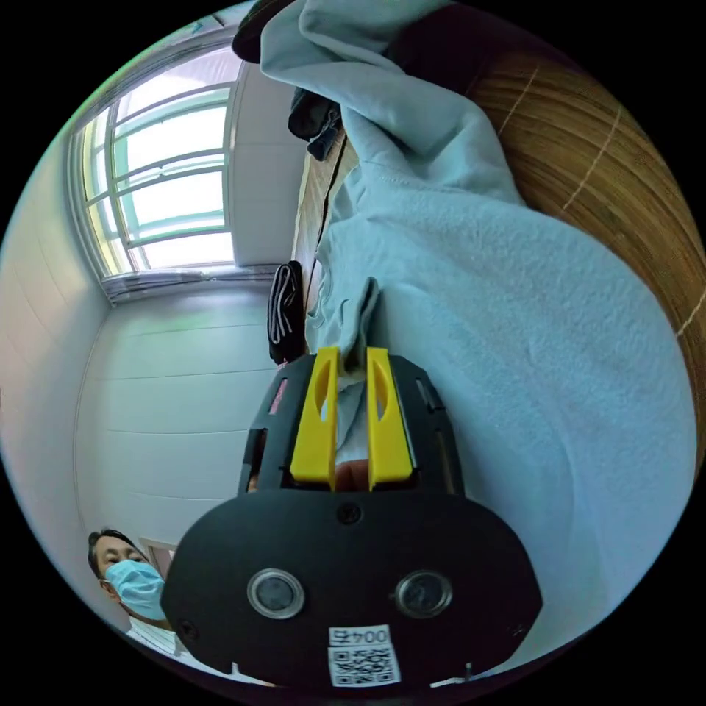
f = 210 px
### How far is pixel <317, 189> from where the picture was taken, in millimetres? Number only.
566

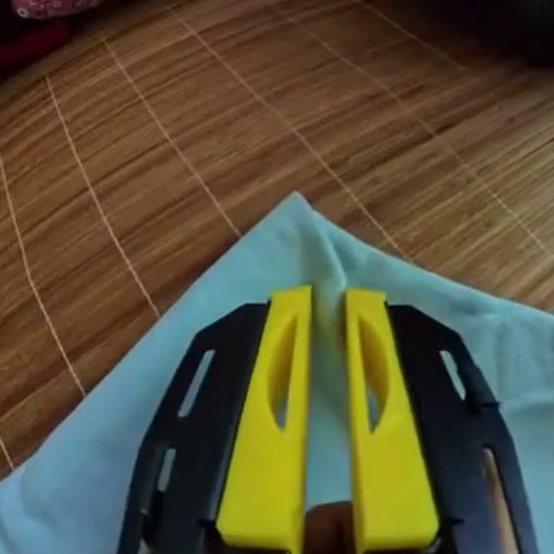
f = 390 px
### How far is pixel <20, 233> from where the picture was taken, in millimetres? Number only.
249

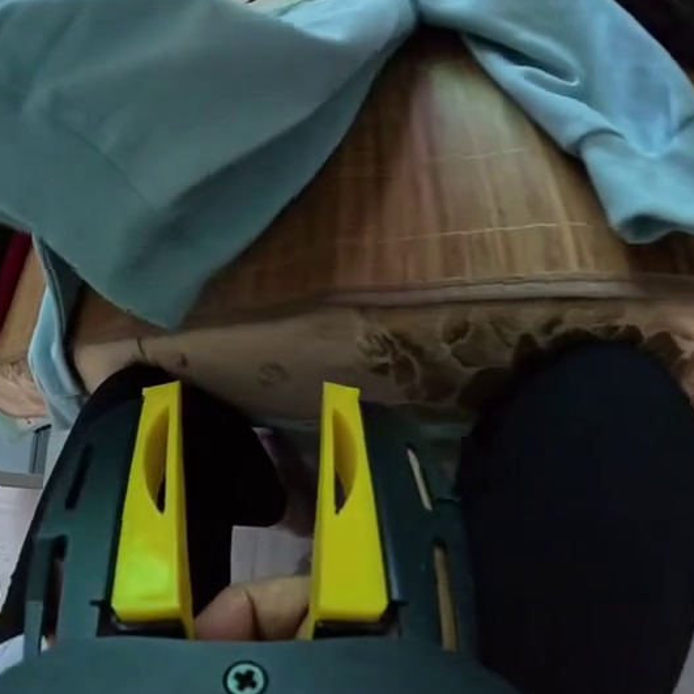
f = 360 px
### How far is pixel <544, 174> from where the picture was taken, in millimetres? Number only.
247

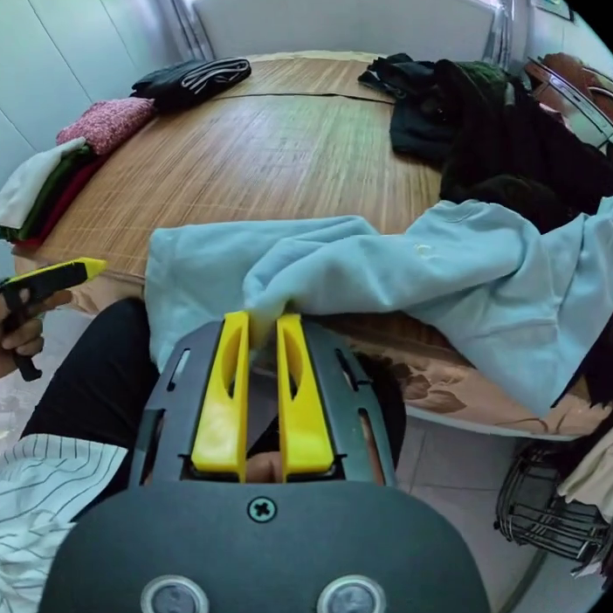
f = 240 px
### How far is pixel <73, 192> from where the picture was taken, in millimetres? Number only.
585

